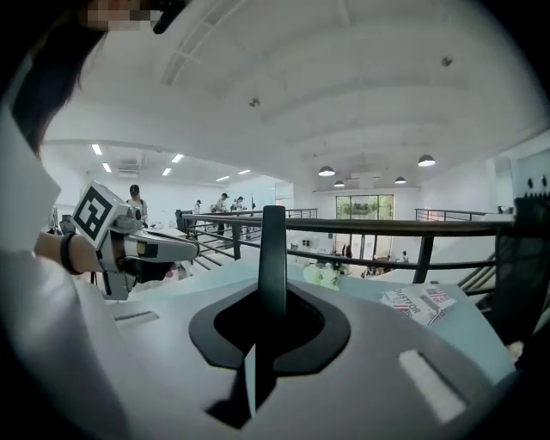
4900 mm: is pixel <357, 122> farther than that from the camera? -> No.
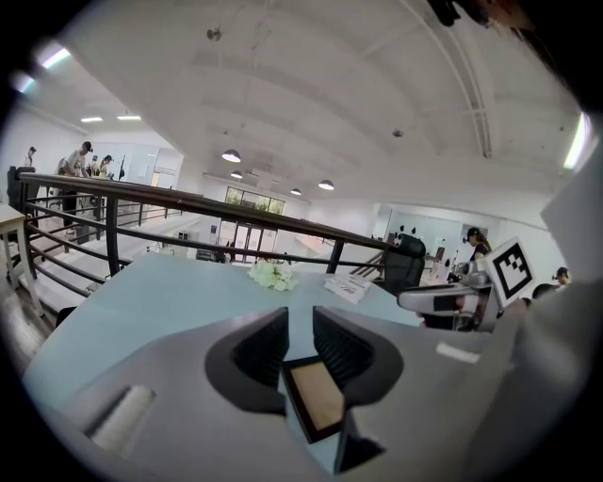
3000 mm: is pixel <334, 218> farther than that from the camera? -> Yes.
